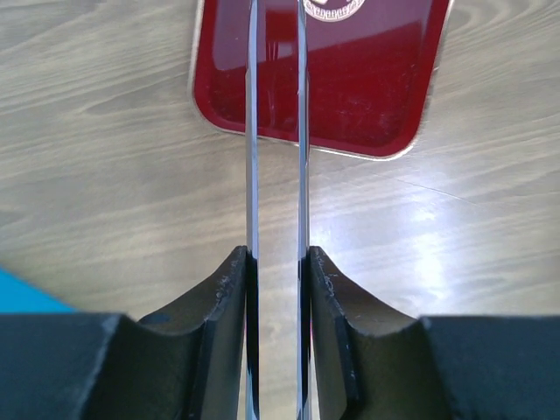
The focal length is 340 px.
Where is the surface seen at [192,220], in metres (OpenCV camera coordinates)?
(-0.074, 0.006, 0.280)

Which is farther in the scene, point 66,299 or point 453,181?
point 66,299

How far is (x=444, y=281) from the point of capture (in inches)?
11.31

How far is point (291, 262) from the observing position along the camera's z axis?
28.6cm

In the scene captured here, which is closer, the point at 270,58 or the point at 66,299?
the point at 270,58

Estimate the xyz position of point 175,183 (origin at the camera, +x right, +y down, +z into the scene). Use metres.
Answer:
(-0.086, -0.024, 0.274)

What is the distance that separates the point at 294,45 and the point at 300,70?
0.058ft

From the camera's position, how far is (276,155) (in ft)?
0.878

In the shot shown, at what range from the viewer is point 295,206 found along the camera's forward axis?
0.276 meters

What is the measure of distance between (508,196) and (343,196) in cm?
13.2

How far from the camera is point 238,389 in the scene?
0.111 m

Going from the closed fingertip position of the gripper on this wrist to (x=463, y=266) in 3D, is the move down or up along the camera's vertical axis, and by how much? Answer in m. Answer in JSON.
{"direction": "down", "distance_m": 0.027}

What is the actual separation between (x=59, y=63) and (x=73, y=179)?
0.289 ft

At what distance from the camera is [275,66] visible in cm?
25.2

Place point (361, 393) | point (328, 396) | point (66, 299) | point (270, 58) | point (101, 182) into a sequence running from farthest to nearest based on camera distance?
point (66, 299) → point (101, 182) → point (270, 58) → point (328, 396) → point (361, 393)

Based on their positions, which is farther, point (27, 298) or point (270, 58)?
point (27, 298)

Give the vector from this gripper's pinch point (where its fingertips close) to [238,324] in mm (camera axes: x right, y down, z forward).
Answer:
(-12, 18, -40)

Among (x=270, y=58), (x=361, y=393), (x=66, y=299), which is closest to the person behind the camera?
(x=361, y=393)

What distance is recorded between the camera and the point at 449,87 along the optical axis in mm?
254

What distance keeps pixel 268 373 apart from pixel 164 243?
15.0 cm

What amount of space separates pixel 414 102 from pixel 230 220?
0.166 m

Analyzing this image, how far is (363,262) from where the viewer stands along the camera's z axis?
0.936ft

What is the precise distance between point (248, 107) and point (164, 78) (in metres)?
0.067

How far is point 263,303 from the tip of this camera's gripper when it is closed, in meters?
0.158

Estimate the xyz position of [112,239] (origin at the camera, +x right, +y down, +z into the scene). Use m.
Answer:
(-0.143, 0.022, 0.285)

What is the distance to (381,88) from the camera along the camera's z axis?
0.826 feet

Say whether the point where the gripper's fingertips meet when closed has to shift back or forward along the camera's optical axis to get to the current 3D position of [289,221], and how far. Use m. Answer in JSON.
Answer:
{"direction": "forward", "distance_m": 0.129}
